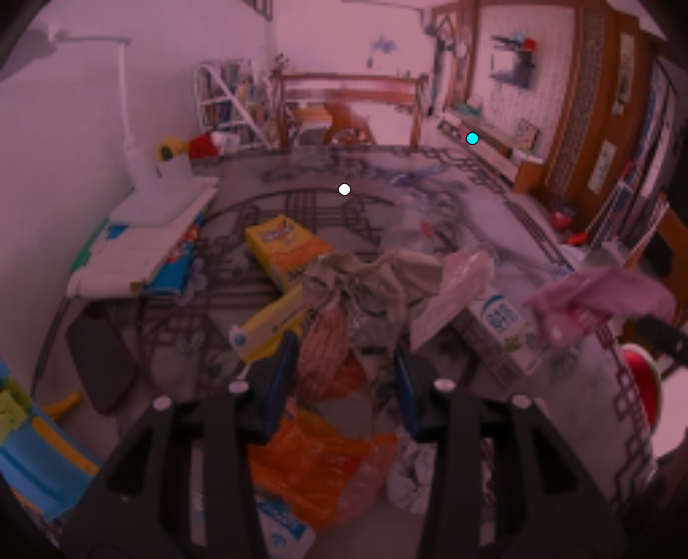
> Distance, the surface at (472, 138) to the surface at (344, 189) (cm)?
305.5
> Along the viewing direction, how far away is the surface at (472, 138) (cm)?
264.9
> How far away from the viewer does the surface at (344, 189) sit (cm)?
45.9
